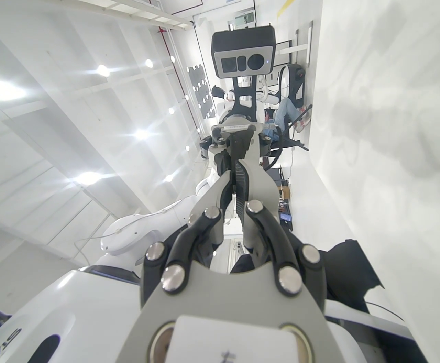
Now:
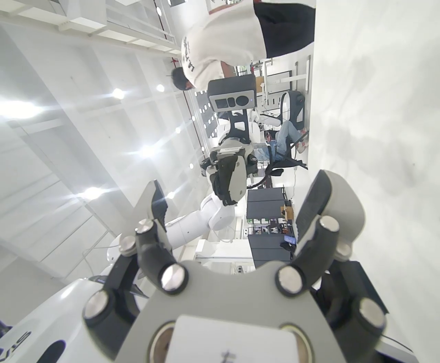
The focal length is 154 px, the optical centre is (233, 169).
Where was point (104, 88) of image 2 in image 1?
[87, 64]
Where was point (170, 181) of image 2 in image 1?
[167, 164]
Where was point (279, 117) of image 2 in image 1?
[278, 94]
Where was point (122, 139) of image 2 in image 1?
[112, 122]
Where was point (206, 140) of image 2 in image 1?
[202, 121]
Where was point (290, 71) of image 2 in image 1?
[290, 41]
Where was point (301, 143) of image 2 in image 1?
[300, 122]
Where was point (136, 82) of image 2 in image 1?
[121, 56]
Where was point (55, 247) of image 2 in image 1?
[59, 231]
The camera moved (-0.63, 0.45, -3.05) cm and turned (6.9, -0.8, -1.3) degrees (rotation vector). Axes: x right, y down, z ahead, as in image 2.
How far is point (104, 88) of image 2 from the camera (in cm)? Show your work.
In image 1: (87, 64)
Lens distortion: small
With the camera's turn undone = (87, 64) rotated by (-6.9, 0.8, 1.3) degrees = (103, 87)
Disparity in x = 103 - 104 = -1 px, too small to triangulate
Depth: about 368.0 cm
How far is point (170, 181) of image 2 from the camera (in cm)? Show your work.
In image 1: (167, 164)
Lens distortion: small
With the camera's turn undone = (167, 164) rotated by (-6.9, 0.8, 1.3) degrees = (169, 181)
Disparity in x = 169 - 170 = -1 px, too small to triangulate
Depth: about 522.1 cm
